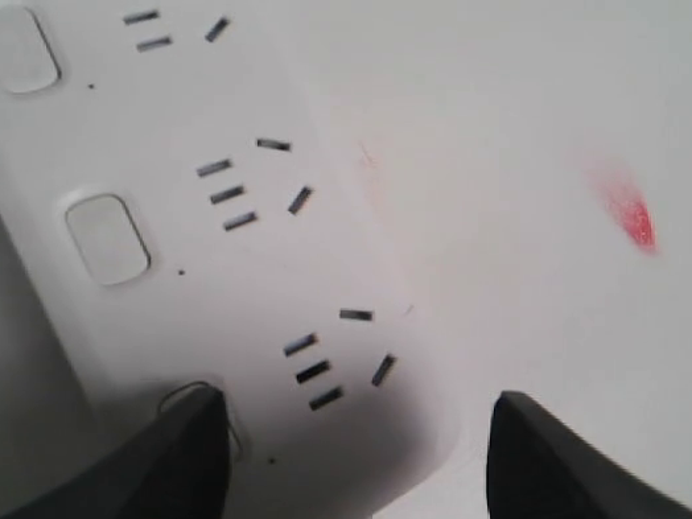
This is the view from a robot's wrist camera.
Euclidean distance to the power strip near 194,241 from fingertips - 0.056 m
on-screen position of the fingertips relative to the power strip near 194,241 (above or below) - below
